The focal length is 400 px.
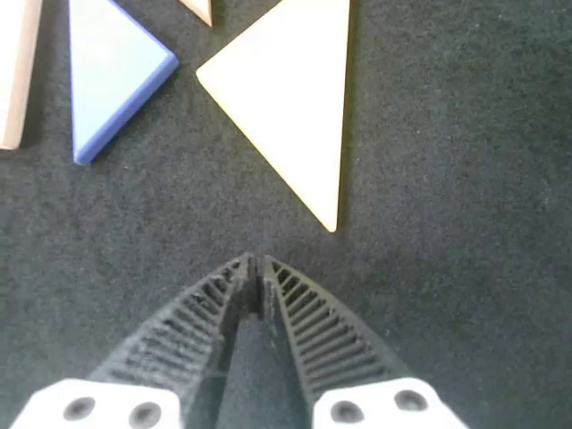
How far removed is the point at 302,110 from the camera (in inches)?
5.47

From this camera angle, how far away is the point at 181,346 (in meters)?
0.09

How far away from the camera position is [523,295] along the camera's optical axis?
129 millimetres

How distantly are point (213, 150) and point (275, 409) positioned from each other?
0.291ft

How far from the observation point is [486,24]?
0.462 ft

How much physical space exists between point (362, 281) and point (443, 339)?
3.1 centimetres

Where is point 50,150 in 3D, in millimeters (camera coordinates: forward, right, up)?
(142, -80, 20)

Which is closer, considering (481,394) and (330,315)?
(330,315)

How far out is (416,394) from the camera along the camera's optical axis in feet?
0.25

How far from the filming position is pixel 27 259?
0.448 ft

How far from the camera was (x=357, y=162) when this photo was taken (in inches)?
5.43

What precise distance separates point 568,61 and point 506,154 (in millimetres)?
40

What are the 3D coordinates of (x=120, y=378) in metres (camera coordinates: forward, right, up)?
(0.081, -0.032, -0.034)

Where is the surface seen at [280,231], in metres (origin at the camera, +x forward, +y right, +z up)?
(0.136, 0.000, -0.008)

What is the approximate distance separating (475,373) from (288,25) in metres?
0.13

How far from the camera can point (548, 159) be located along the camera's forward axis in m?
0.14

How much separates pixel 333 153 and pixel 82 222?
88 mm

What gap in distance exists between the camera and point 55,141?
14.2 centimetres

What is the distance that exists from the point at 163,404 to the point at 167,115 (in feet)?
0.32

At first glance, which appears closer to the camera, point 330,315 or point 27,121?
point 330,315

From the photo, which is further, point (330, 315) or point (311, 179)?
point (311, 179)
